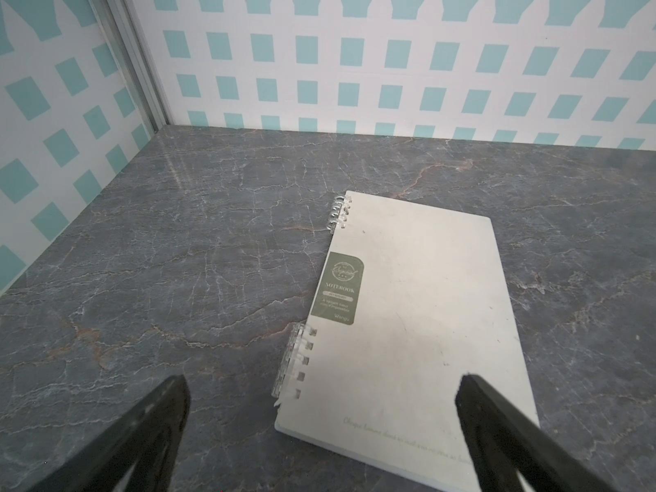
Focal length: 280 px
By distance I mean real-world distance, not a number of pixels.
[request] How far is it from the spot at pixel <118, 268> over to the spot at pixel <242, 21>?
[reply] Roughly 32.1 centimetres.
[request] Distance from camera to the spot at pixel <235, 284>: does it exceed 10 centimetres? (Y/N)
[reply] Y.
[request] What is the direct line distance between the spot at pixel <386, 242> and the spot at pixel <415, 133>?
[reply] Roughly 24.3 centimetres.
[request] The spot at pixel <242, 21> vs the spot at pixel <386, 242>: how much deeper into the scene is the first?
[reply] Roughly 8.4 centimetres.
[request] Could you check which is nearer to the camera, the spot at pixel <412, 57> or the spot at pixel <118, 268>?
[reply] The spot at pixel <118, 268>.
